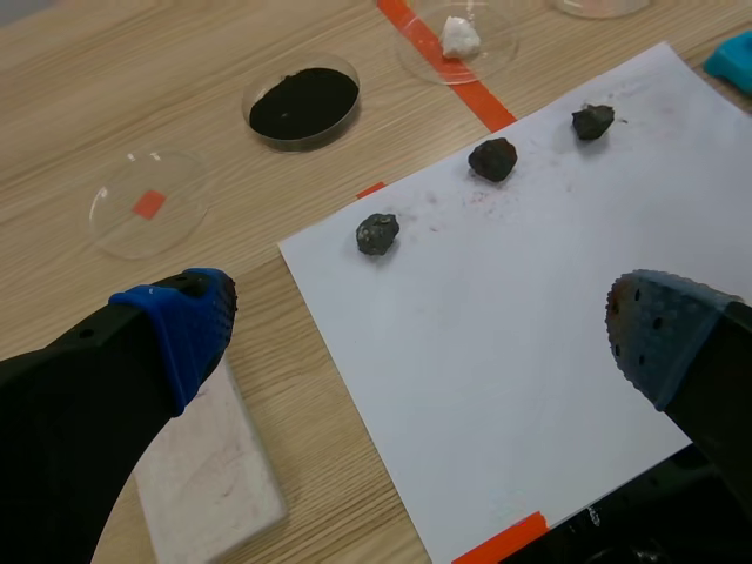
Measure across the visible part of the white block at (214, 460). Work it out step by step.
Actual size: about 6.4 cm
Edges: (137, 492), (260, 443)
Size in the image = sqrt((260 - 137)^2 + (492 - 443)^2) = 132 px
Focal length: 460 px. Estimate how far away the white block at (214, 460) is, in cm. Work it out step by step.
Depth = focal length * actual size / size in the image = 460 * 6.4 / 132 = 22.3 cm
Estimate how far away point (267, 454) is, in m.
0.24
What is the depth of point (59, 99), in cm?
39.1
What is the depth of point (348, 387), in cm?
24.8
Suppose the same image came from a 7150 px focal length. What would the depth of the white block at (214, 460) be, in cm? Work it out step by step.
Depth = focal length * actual size / size in the image = 7150 * 6.4 / 132 = 346.7 cm
